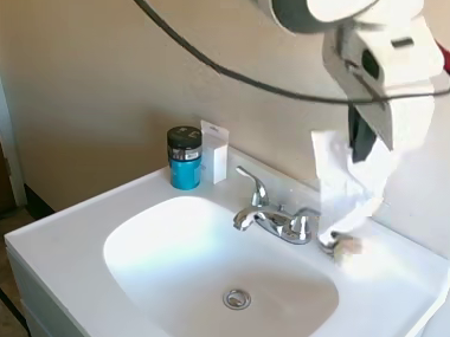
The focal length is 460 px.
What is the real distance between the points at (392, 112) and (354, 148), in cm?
15.0
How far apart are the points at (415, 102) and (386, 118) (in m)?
0.036
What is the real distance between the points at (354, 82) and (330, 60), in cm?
6.9
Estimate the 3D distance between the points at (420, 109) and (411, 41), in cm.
6.6
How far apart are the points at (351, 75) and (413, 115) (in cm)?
11.0
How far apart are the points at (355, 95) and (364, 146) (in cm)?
7.8
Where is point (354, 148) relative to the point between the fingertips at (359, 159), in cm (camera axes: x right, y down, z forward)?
-1.2, -1.2, -2.0
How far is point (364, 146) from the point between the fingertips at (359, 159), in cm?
3.7
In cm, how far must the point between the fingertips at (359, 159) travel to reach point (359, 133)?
5.8
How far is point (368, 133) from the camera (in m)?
0.571
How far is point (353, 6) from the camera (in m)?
0.397
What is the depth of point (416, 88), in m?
0.447
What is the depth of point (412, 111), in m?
0.455
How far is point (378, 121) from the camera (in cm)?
50.1
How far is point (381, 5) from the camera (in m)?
0.433
